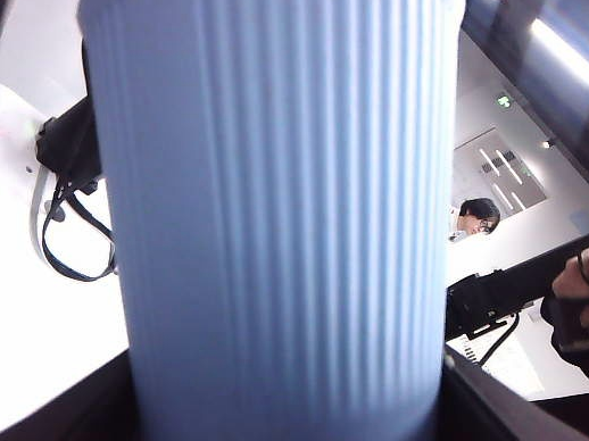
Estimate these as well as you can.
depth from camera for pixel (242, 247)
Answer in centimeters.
Somewhere near 7.4cm.
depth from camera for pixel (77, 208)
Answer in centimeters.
Somewhere near 43.9cm.
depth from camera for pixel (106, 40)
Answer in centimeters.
Somewhere near 7.7cm.
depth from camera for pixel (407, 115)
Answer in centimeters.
Somewhere near 7.6cm.
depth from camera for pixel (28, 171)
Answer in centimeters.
Somewhere near 41.3cm.
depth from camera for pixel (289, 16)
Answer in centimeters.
Somewhere near 7.0cm.
